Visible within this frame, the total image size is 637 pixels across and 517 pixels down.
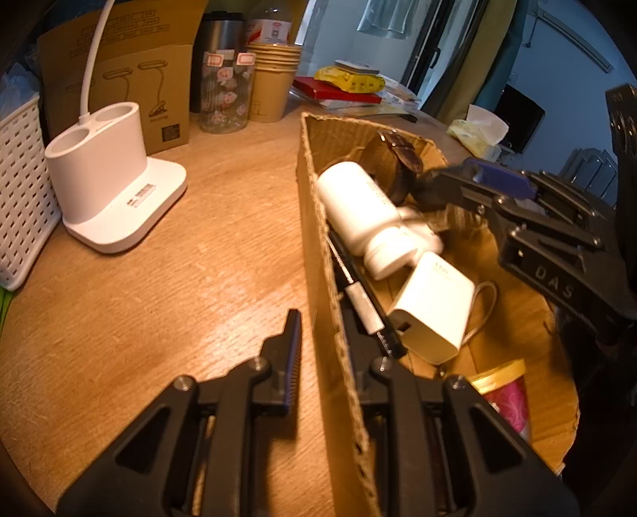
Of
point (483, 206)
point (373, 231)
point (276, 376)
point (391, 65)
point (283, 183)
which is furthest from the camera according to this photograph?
point (391, 65)

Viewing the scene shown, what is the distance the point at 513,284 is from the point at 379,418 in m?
0.12

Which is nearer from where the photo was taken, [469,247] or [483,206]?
[483,206]

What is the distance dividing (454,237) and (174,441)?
20.2 centimetres

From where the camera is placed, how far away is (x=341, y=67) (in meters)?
0.35

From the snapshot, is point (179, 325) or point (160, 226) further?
point (160, 226)

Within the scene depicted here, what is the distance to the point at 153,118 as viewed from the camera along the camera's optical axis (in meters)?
0.18

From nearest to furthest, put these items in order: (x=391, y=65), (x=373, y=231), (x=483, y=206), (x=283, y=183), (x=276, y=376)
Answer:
(x=276, y=376), (x=483, y=206), (x=373, y=231), (x=283, y=183), (x=391, y=65)

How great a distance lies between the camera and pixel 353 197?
14.9 centimetres

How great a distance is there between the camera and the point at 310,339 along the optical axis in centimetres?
12.7

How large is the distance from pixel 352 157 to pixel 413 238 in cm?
9.6

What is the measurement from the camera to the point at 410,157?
0.511ft

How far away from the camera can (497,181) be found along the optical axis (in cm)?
13.1

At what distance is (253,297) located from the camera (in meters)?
0.14

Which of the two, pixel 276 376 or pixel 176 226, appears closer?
pixel 276 376

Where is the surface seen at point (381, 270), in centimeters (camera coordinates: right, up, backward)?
(3.8, -0.8, -13.7)

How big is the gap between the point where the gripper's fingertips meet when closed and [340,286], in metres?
0.02

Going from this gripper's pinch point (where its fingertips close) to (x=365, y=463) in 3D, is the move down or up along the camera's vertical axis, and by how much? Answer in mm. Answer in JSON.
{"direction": "down", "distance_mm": 29}

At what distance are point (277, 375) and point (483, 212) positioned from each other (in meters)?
0.12

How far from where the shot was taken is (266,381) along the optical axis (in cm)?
7.2

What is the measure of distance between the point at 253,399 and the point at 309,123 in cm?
18.2

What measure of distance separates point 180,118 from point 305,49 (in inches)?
87.40

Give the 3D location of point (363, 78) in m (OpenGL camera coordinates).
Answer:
(0.090, 0.340, -0.369)

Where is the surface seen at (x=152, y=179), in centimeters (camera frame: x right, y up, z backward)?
(-13.4, 6.3, -16.0)

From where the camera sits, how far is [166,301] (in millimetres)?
119

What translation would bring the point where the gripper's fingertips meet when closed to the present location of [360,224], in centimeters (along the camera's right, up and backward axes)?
(2.6, 5.4, -1.2)

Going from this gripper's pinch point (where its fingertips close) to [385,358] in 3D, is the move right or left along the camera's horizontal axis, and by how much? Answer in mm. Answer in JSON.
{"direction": "right", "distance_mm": 25}
